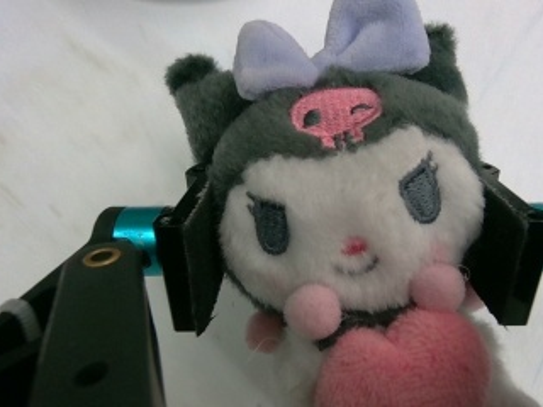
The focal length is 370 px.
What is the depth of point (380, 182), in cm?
7.4
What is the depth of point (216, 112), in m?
0.095
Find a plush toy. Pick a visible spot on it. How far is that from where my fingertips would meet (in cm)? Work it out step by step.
Where the fingertips would meet: at (337, 224), depth ≈ 11.2 cm
Plush toy: at (331, 134), depth ≈ 7.9 cm
Ahead = object depth − fingertip depth = 7.9 − 11.2 = -3.3 cm
Right of the fingertips ≈ -0.4 cm
Down from the fingertips ≈ -2.1 cm
Distance = √(ahead² + right² + down²) = √((-3.3)² + (-0.4)² + (-2.1)²) = 3.9 cm
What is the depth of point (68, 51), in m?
0.193
